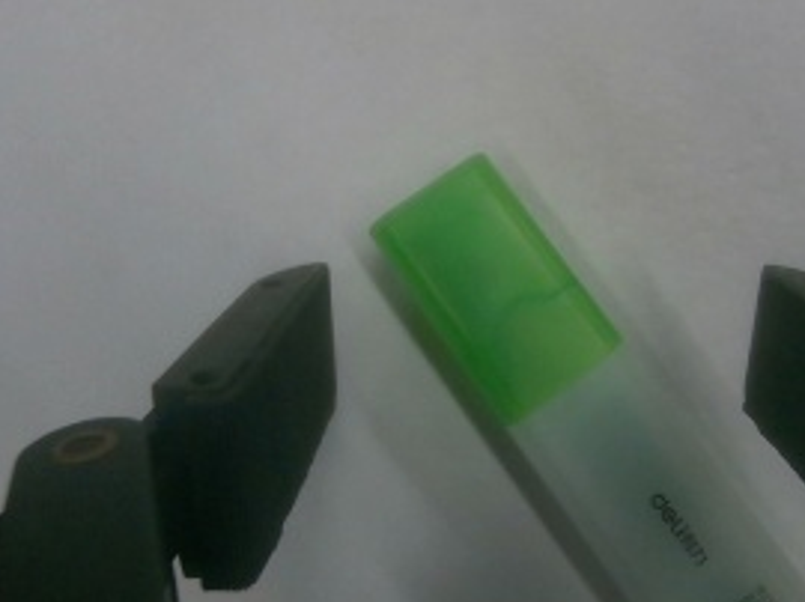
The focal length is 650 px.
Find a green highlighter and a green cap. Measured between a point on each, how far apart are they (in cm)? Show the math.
Green highlighter: pixel (615, 451), depth ≈ 10.2 cm
Green cap: pixel (520, 323), depth ≈ 10.4 cm
Difference across the image ≈ 2.5 cm
Depth difference = 10.4 - 10.2 = 0.2 cm
Total distance = sqrt(difference across the image^2 + depth difference^2) = sqrt(2.5^2 + 0.2^2) = 2.5 cm
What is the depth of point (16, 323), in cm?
11.6
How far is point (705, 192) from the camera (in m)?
0.128
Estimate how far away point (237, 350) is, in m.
0.071
